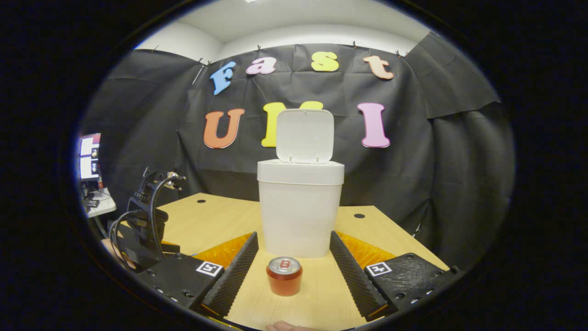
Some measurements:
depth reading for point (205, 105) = 85.1 cm
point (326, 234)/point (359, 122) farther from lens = point (359, 122)
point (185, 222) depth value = 45.0 cm
